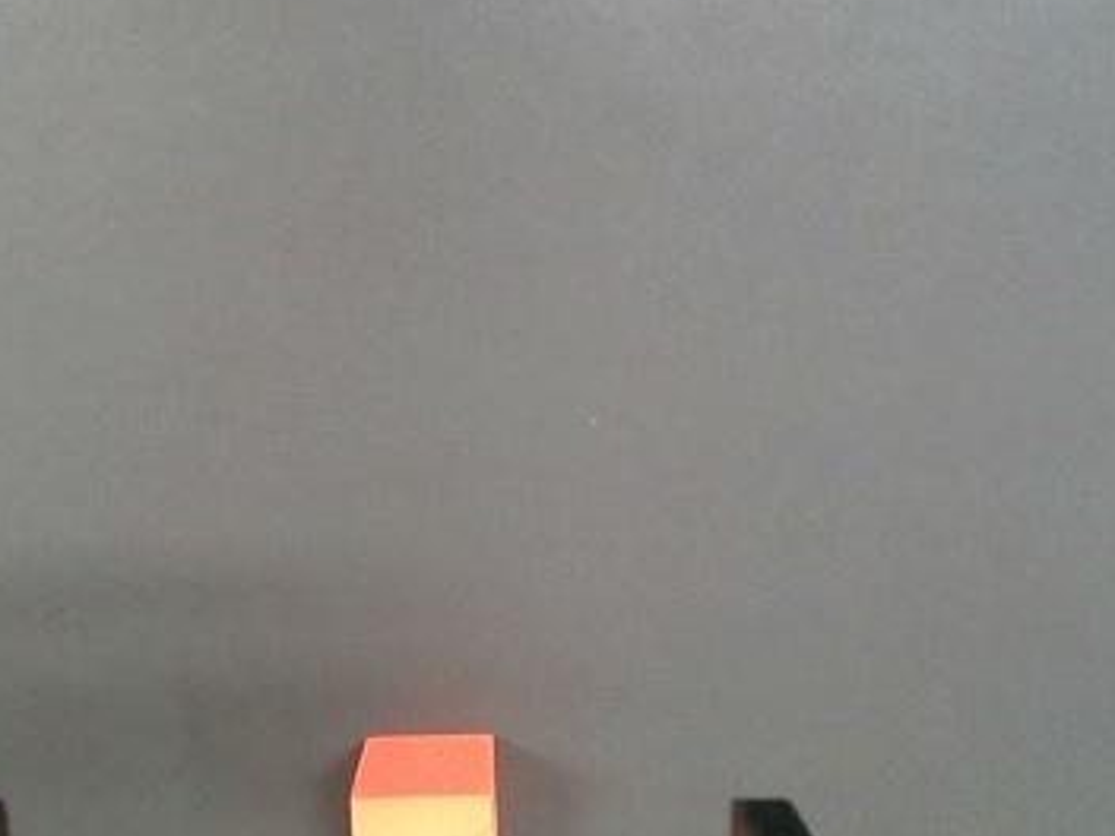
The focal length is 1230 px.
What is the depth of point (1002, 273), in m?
0.53
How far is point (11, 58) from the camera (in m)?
0.54
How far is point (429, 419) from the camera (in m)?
0.56
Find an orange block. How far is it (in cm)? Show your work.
Location: (422, 802)
Endpoints: (353, 832), (495, 832)
Size in the image = 495 - 353 = 142 px
True size ≈ 6.2 cm
Distance = focal length × true size / size in the image = 1230 × 6.2 / 142 = 53.7 cm
